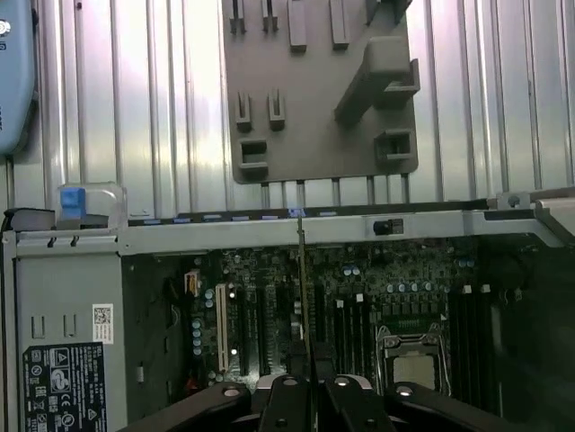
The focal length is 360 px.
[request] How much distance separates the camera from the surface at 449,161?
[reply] It's 405 mm away.
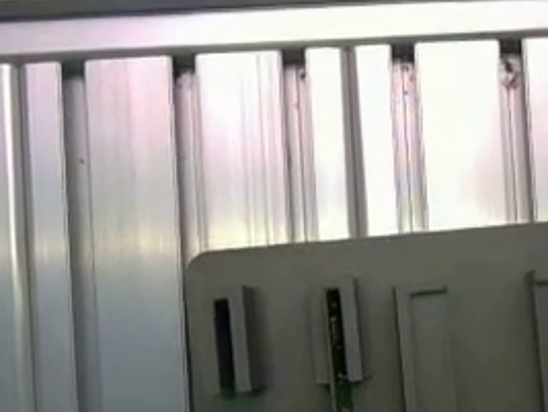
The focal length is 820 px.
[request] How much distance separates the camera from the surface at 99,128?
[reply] It's 316 mm away.
